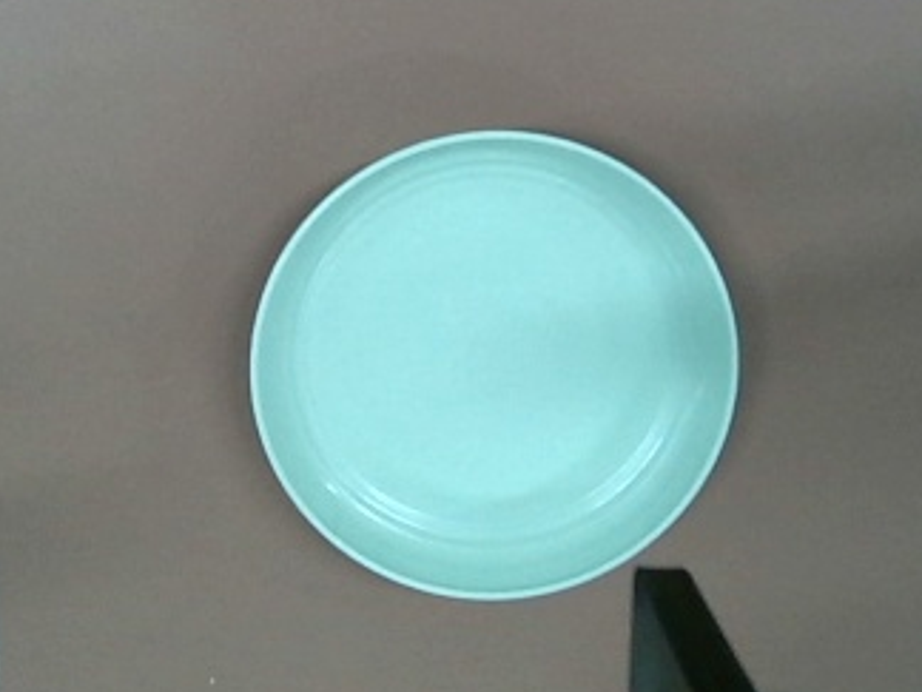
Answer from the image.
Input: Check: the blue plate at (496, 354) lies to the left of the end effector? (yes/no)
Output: No
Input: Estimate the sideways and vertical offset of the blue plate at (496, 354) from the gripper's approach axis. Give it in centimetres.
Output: Right: 5.7 centimetres, then down: 4.4 centimetres
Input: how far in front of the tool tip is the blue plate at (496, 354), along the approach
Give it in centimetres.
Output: 29.8 centimetres
